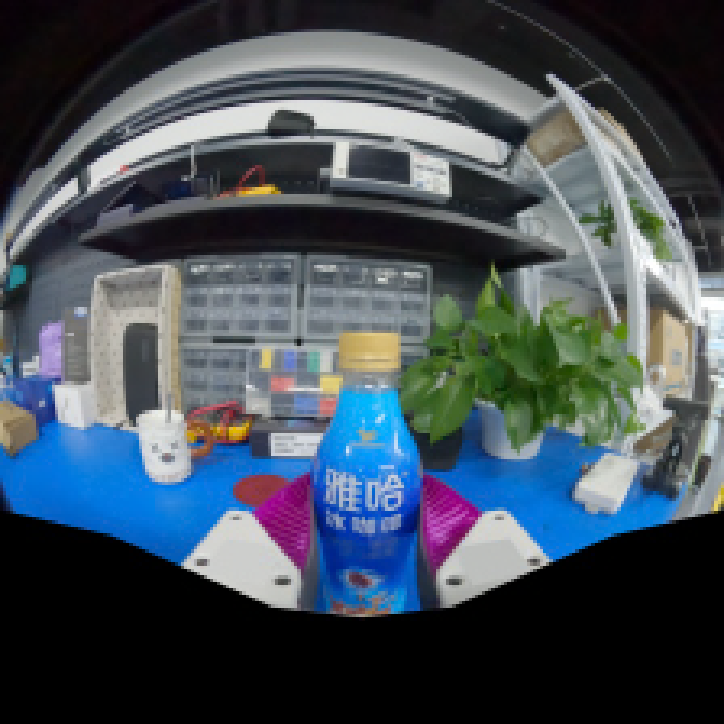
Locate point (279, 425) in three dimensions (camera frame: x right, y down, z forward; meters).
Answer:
(-0.122, 0.093, 0.388)

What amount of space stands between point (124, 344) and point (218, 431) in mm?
231

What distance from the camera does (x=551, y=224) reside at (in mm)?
622

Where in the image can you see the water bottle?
(370, 486)

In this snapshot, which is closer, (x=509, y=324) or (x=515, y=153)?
(x=509, y=324)

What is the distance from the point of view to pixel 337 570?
10.5cm

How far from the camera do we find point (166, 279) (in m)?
0.351

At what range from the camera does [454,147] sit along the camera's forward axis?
605mm

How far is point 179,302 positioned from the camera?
0.411 metres

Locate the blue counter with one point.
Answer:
(98, 492)

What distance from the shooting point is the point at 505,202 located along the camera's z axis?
550 mm

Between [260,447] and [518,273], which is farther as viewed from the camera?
[518,273]

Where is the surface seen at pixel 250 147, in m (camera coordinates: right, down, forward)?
(-0.218, -0.411, 0.389)

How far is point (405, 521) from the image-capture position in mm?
101

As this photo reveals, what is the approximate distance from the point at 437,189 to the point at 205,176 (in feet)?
1.502

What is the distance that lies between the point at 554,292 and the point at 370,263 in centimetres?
60.3

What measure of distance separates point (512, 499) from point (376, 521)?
0.254m

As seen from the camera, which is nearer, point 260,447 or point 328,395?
point 260,447

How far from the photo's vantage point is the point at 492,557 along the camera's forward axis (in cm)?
6.2
